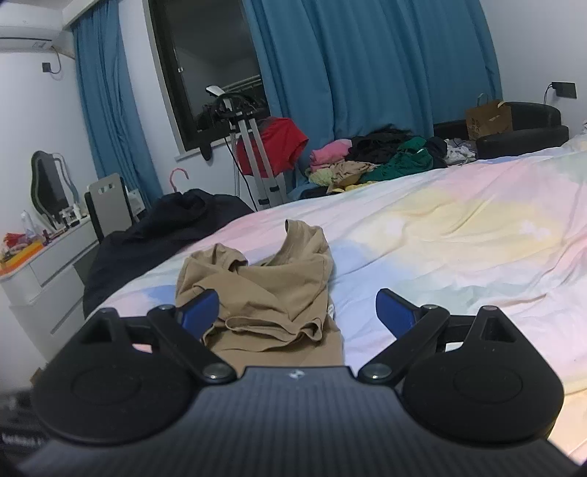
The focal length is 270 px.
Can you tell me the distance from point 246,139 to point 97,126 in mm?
1628

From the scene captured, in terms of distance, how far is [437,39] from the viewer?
52.24 inches

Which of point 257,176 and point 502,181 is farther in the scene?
point 257,176

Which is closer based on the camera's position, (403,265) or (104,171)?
(403,265)

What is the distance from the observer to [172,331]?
0.071m

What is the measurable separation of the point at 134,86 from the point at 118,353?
240.6 cm

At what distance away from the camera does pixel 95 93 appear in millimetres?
1583

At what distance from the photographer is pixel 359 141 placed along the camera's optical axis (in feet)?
4.376

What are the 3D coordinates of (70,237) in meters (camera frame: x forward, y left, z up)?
(1.016, 1.150, -0.039)

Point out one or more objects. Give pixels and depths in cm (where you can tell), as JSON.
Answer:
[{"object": "dark garment", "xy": [165, 235], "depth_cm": 61.4}, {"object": "white desk", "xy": [44, 264]}, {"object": "paper bag", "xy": [488, 119], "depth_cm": 121.7}, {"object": "bedsheet", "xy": [459, 239], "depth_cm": 40.6}]

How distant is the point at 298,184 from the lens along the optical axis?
59.50 inches

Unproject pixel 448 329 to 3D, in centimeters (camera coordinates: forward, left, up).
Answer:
(7.7, -5.0, -3.3)

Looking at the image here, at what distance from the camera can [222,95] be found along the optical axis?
107.3 cm

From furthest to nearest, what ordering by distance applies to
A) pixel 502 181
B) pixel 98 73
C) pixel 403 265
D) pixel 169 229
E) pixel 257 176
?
pixel 98 73, pixel 257 176, pixel 169 229, pixel 502 181, pixel 403 265

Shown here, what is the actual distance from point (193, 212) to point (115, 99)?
1.882m

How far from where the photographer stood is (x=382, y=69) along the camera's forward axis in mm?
1419

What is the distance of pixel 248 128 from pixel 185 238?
802 millimetres

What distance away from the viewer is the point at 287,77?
144.2 cm
